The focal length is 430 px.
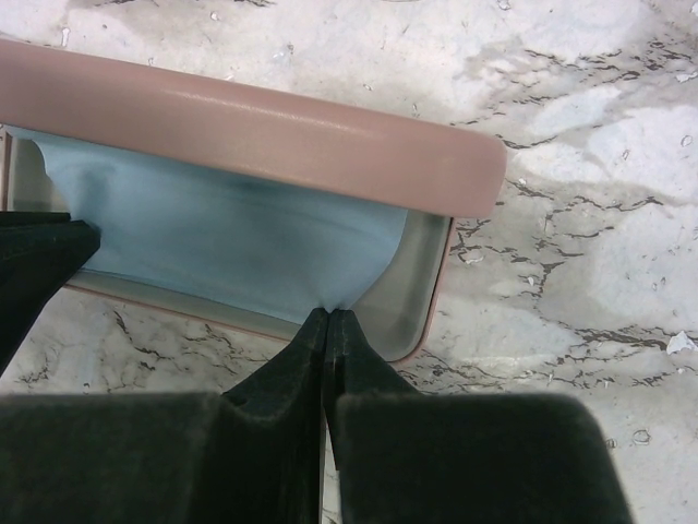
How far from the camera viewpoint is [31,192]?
6.47 inches

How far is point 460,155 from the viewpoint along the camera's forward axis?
0.082 m

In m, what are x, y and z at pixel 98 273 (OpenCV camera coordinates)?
(-0.100, 0.004, 0.169)

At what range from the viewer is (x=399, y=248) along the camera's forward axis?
0.155 metres

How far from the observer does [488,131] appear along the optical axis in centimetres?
14.6

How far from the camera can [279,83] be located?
0.152 meters

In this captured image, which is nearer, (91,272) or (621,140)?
(621,140)

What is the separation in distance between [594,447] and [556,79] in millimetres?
141

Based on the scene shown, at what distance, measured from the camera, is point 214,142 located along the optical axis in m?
0.086

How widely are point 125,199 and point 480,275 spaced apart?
13.3 centimetres

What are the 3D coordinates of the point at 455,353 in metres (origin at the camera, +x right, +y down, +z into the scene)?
(0.039, 0.033, 0.161)

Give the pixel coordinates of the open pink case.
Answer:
[274, 131]

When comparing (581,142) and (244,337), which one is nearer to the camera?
(581,142)

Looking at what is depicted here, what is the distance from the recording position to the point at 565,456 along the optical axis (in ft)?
0.102

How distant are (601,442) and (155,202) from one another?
6.26 inches

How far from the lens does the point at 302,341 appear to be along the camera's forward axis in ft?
0.363

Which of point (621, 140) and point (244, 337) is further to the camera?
point (244, 337)

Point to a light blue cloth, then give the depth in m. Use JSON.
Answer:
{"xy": [219, 234], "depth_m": 0.157}

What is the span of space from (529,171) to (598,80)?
0.036m
